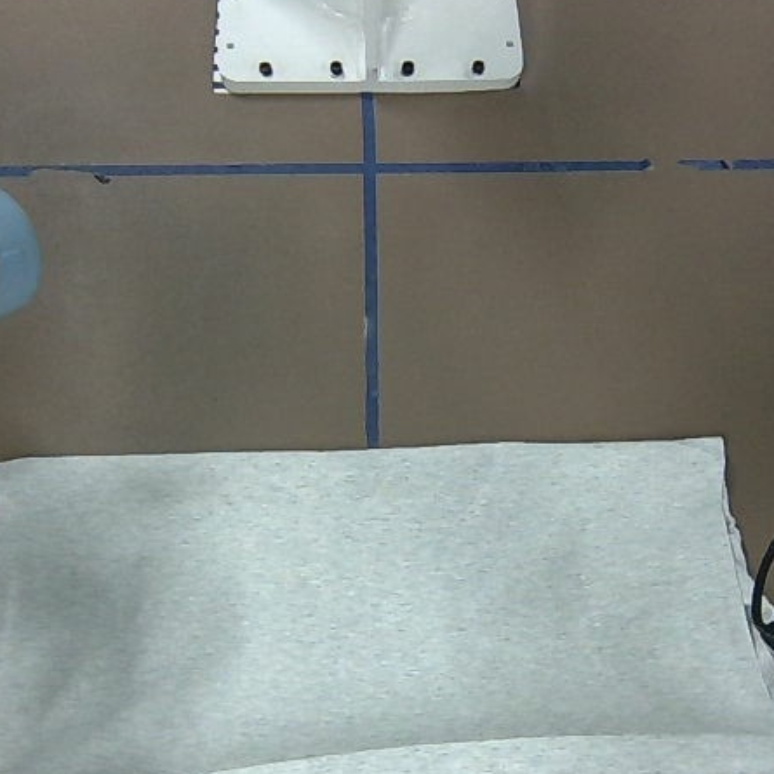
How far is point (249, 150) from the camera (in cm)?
100.7
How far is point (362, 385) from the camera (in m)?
0.919
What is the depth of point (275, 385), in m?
0.914
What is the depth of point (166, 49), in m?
1.039
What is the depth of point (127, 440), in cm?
88.7
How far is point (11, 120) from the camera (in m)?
1.005
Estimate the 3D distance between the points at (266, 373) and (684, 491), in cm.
32.6
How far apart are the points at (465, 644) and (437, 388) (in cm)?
20.5
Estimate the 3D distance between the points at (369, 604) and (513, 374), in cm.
21.6
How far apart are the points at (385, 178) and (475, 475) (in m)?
0.285
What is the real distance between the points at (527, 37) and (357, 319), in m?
0.323
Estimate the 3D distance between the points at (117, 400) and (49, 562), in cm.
13.5
